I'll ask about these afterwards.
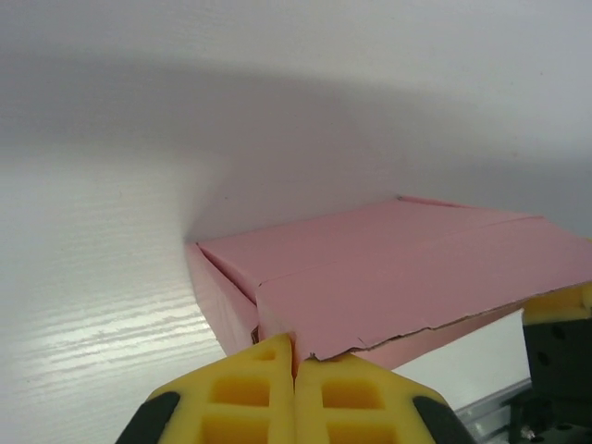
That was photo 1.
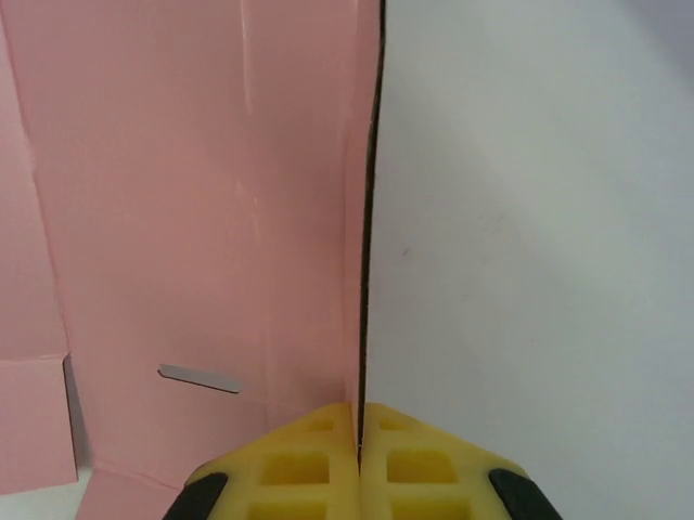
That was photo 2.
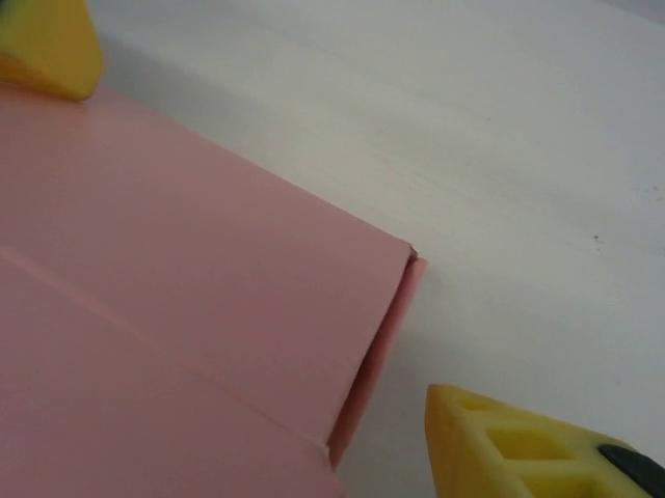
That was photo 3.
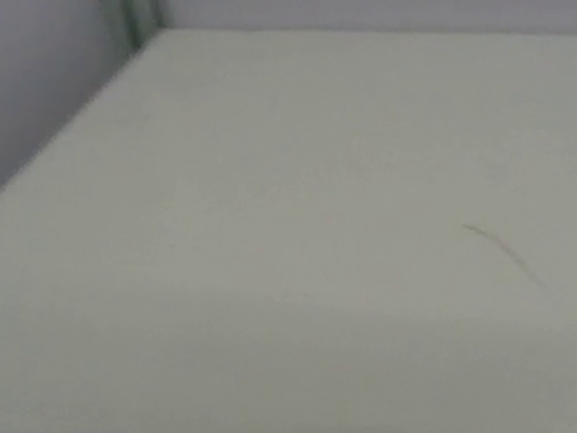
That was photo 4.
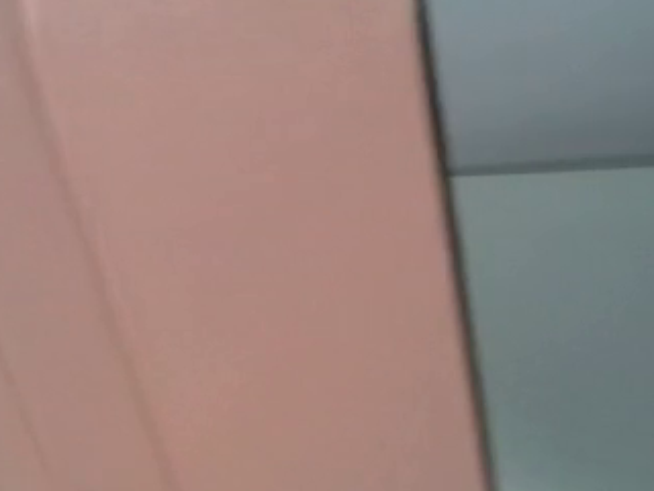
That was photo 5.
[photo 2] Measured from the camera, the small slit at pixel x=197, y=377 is six inches away.
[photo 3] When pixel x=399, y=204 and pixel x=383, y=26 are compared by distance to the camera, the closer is pixel x=399, y=204.
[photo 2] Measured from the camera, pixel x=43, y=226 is five inches away.
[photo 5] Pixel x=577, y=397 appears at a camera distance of nineteen inches.
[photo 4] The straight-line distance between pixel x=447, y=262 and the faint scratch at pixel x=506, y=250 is one inch.
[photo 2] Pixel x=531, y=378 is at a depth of nine inches.
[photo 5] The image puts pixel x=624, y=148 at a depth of twenty-seven inches.
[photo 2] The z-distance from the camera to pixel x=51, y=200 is five inches.
